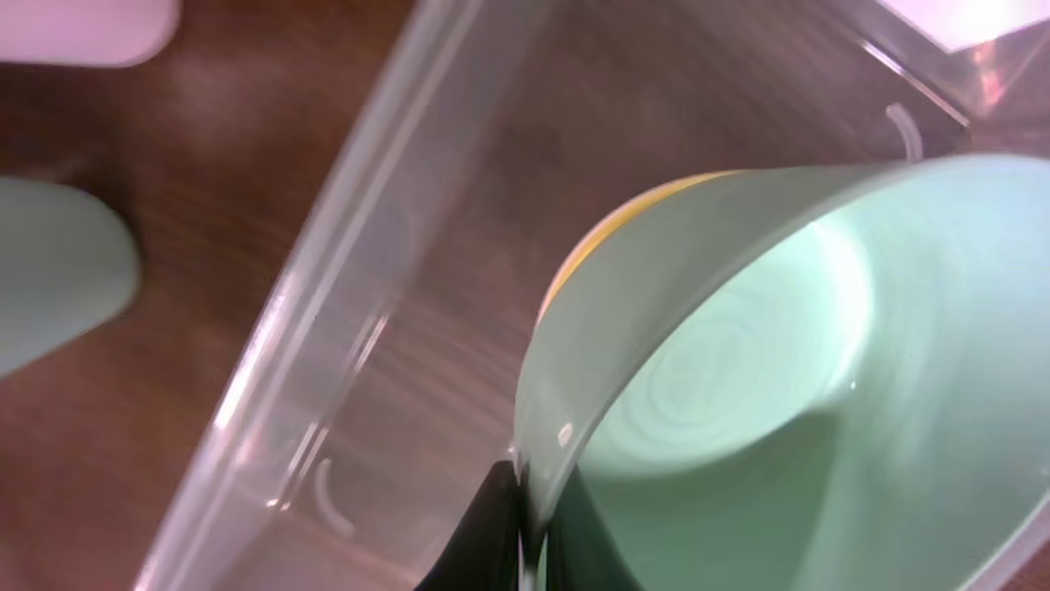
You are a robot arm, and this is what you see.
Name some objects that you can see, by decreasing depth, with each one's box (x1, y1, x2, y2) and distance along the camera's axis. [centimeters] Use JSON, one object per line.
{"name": "clear plastic bin", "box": [136, 0, 966, 591], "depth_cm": 23.0}
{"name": "clear plastic bin", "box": [827, 0, 1050, 123], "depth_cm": 19.5}

